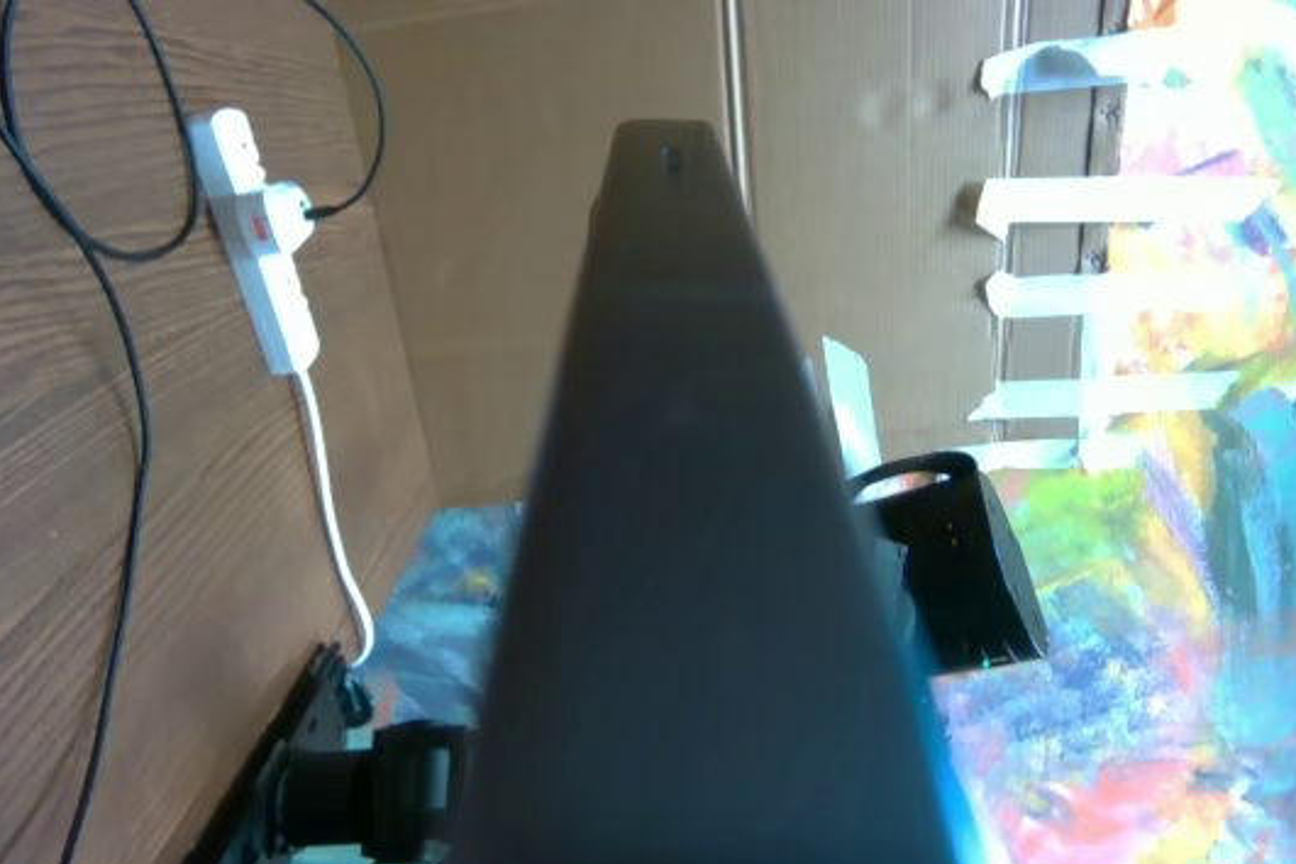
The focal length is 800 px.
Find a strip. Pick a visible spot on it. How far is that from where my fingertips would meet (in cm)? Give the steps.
Where the fingertips would meet: at (593, 722), depth ~ 9.5 cm
Strip: at (1021, 198), depth ~ 91.7 cm
Ahead = object depth - fingertip depth = 91.7 - 9.5 = 82.2 cm
Right of the fingertips ~ 48.9 cm
Down from the fingertips ~ -31.6 cm
Distance = sqrt(ahead**2 + right**2 + down**2) = sqrt(82.2**2 + 48.9**2 + (-31.6)**2) = 100.7 cm
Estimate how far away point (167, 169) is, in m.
0.544
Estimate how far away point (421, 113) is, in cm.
91.2
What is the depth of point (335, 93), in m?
0.861
